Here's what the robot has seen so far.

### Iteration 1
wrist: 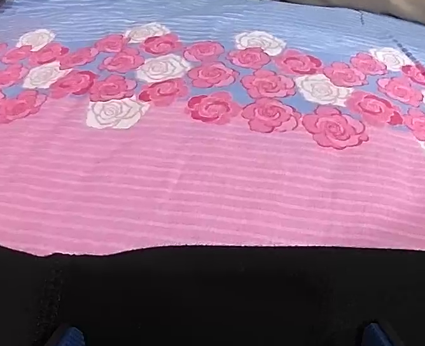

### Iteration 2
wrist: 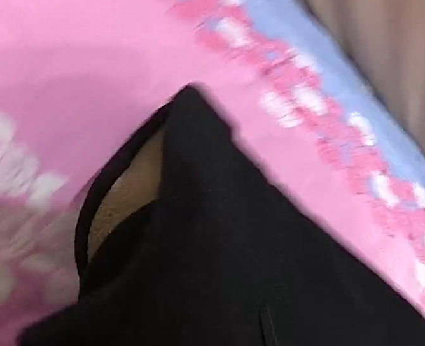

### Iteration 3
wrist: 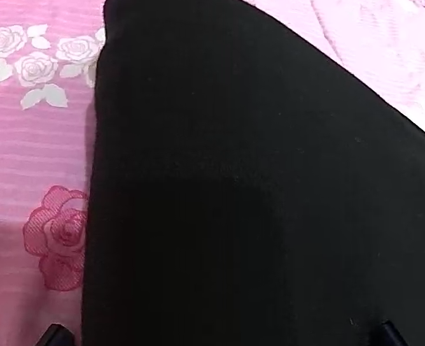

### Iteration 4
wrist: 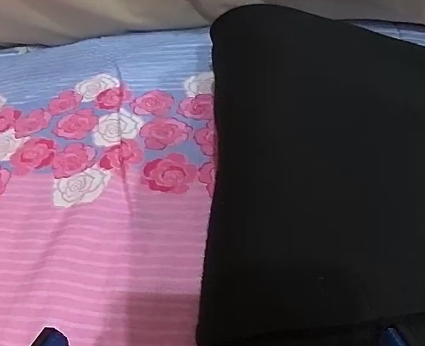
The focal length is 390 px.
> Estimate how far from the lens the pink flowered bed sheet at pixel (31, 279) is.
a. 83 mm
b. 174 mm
b.
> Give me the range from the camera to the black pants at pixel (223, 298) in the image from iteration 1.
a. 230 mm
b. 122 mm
b.
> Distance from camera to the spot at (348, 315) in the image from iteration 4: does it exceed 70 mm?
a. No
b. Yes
b.
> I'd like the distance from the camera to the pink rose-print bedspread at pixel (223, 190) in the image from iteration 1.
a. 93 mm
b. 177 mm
b.
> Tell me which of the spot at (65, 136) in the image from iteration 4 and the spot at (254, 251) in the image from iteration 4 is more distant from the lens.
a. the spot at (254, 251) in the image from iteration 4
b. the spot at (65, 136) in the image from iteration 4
b.
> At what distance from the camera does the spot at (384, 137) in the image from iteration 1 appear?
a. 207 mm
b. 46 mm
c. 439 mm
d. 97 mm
a.
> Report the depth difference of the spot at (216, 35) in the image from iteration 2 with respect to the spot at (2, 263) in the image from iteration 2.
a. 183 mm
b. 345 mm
a.
